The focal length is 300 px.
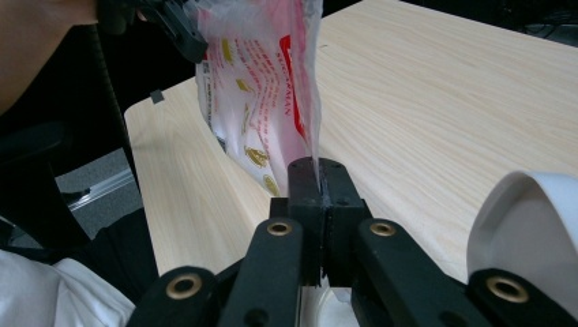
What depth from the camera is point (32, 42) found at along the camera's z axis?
300 mm

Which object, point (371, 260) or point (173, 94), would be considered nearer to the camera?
point (371, 260)

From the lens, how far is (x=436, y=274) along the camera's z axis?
56 millimetres

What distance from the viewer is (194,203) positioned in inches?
13.87

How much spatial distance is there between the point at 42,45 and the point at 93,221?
3.656ft

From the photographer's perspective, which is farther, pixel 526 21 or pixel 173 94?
pixel 526 21

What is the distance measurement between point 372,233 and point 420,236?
0.229 meters

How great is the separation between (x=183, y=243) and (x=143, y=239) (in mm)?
141

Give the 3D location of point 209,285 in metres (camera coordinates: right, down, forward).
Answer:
(-0.015, 0.023, 0.056)

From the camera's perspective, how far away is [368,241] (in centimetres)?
6.7

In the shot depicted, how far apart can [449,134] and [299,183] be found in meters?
0.315

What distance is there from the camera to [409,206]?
0.293 meters

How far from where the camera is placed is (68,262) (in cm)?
38.6

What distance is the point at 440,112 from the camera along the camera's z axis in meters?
0.371

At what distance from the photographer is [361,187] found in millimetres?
320

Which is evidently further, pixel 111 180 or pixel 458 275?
pixel 111 180

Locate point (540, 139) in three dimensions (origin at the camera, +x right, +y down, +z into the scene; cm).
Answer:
(26.9, -2.5, 31.3)
